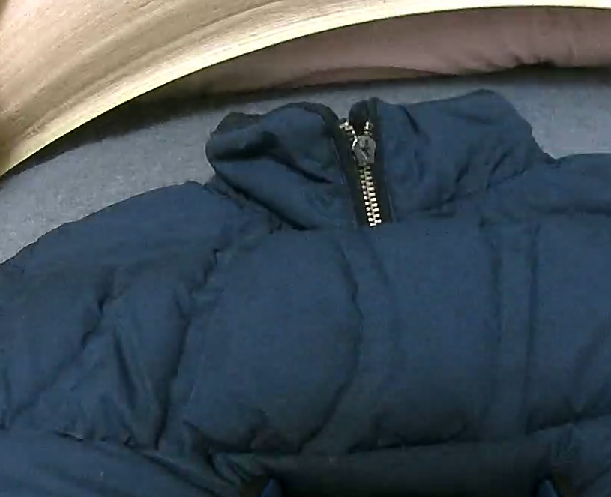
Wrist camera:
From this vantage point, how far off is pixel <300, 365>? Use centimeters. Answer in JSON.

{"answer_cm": 12.1}

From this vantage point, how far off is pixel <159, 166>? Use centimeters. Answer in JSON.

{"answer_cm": 33.8}

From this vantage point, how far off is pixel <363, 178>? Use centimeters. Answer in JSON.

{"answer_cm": 18.3}

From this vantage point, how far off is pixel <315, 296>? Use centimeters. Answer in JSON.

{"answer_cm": 13.5}

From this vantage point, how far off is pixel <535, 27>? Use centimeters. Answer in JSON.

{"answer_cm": 40.3}

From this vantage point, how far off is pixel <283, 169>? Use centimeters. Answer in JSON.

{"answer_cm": 20.0}

